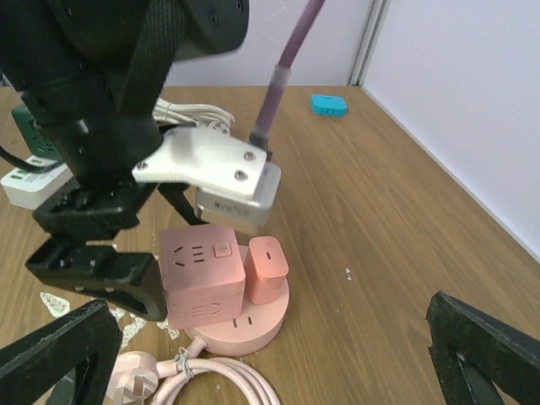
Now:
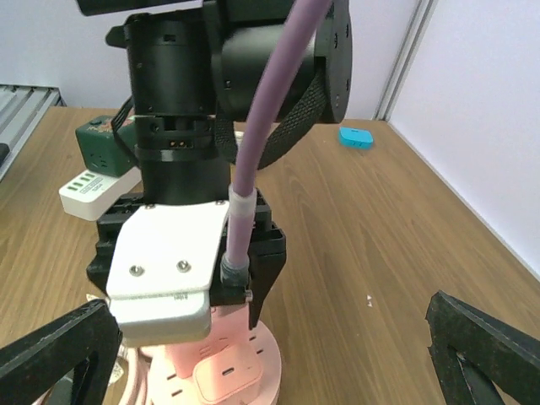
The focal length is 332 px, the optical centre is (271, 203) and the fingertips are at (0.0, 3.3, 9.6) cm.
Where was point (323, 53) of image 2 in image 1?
out of view
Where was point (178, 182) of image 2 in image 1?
[102, 153]
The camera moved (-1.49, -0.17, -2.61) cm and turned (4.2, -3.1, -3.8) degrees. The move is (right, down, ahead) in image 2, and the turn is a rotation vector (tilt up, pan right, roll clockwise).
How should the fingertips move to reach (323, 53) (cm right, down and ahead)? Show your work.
Match in image 1: out of view, so can't triangulate
Estimated depth ≈ 13.7 cm
Right of the camera = (x − centre x) × depth / focal length = (323 − 271) × 13.7 / 332 = 2.1 cm
Down from the camera = (y − centre y) × depth / focal length = (53 − 203) × 13.7 / 332 = -6.2 cm
From the fingertips = (right, down, depth) − fingertips = (2.1, -6.2, 13.7) − (0.0, 3.3, 9.6) = (2.1, -9.5, 4.1) cm
If I closed now, would that point be between the fingertips? no
